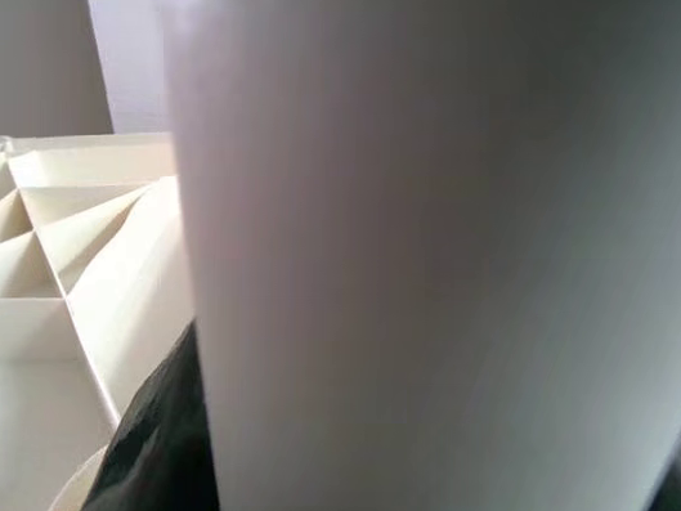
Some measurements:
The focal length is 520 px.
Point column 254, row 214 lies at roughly 2.1 in from the camera.
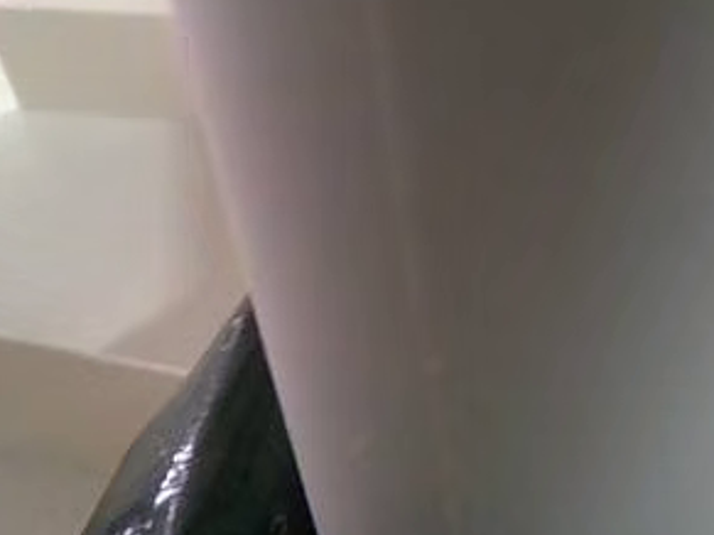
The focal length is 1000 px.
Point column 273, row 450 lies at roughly 2.6 in from the camera.
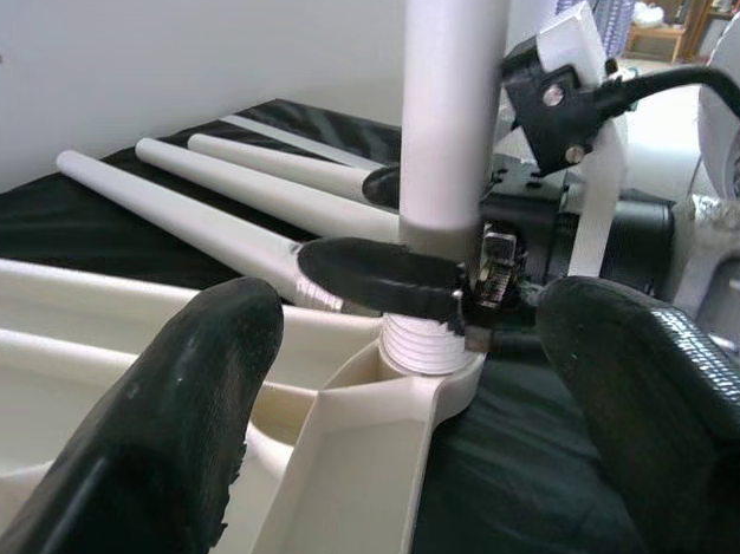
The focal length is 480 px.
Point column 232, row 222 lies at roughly 14.3 in from the camera.
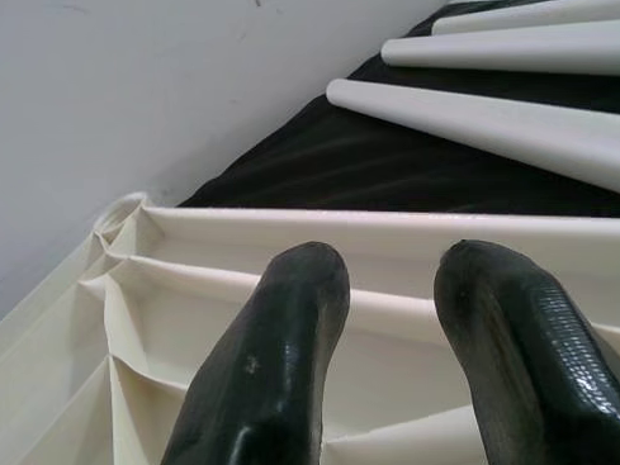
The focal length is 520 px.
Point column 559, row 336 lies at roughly 2.3 in from the camera.
